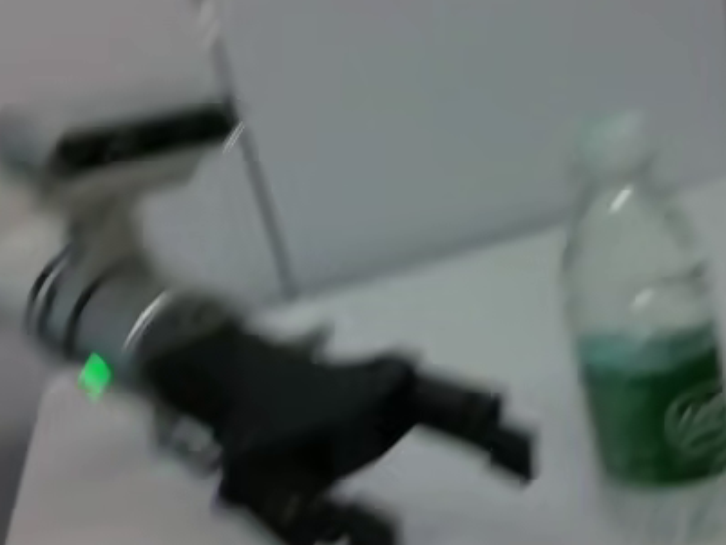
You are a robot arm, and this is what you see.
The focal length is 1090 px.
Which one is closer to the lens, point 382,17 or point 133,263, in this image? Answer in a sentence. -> Point 133,263 is nearer.
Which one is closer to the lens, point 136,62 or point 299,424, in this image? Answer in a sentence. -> Point 299,424 is nearer.
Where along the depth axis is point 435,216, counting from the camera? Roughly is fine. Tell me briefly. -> Somewhere near 87 centimeters.
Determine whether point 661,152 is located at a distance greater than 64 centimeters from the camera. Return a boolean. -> true
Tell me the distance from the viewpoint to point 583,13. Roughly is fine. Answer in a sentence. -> That's 84 centimeters.
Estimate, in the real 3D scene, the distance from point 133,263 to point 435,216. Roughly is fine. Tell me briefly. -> Straight line: 45 centimeters.
